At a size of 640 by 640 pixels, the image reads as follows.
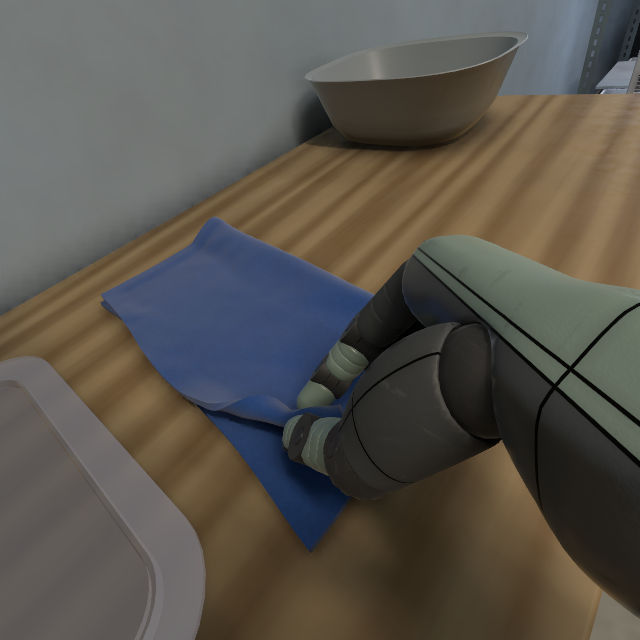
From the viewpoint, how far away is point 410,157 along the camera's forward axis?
528 mm

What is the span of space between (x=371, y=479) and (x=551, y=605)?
0.11m

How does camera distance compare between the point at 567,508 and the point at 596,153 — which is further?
the point at 596,153

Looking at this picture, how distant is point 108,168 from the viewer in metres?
0.46

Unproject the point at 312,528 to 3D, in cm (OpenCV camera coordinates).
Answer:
(-0.4, 10.4, 18.8)

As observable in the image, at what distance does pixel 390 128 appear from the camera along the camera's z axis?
52.6 cm

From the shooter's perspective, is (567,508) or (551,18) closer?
(567,508)

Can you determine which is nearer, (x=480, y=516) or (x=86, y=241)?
(x=480, y=516)

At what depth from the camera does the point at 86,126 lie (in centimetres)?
43.1

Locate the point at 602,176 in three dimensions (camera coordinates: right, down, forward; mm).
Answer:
(296, -151, 395)

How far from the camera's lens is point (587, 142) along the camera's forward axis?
0.46 metres

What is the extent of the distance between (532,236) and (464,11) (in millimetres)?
950

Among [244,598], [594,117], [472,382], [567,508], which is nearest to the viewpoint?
[567,508]

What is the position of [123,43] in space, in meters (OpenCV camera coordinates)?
(-0.225, -0.317, 0.432)

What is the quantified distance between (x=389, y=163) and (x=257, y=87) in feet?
0.80

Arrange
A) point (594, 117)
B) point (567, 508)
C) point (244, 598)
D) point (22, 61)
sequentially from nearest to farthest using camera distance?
point (567, 508), point (244, 598), point (22, 61), point (594, 117)

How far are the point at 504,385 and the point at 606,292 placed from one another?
0.03 m

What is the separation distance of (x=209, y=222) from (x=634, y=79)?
69.61 inches

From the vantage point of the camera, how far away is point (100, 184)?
460 mm

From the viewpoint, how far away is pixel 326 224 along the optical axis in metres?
0.43

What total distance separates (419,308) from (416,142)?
48.5 centimetres

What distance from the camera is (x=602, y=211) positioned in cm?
34.9

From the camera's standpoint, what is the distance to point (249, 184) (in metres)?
0.57
